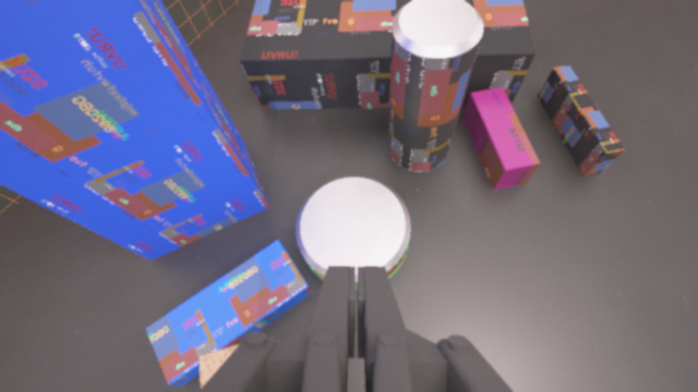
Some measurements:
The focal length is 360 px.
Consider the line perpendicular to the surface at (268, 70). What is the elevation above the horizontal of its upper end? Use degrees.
roughly 0°
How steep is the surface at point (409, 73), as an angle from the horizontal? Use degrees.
roughly 90°
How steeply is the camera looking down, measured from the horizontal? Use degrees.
roughly 63°
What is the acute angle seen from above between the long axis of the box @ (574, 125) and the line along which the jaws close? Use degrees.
roughly 78°
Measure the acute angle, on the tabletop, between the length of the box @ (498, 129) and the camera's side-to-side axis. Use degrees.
roughly 80°
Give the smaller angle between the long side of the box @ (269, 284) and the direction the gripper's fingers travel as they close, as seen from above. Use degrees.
roughly 36°
